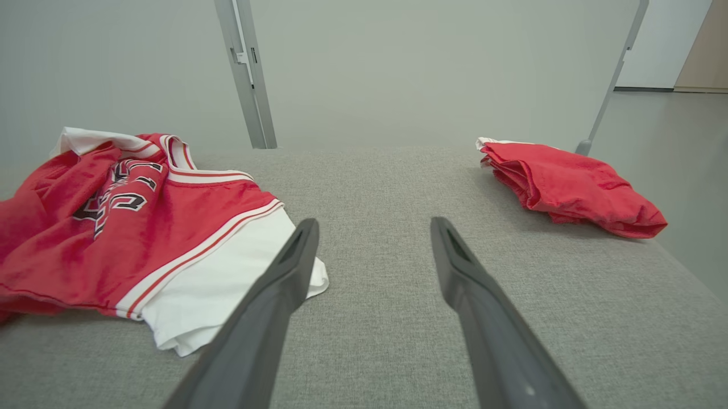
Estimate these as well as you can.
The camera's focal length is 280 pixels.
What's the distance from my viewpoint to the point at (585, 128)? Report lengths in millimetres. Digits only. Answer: 835
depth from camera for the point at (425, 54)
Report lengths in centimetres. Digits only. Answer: 71.1
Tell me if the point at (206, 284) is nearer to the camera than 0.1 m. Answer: No
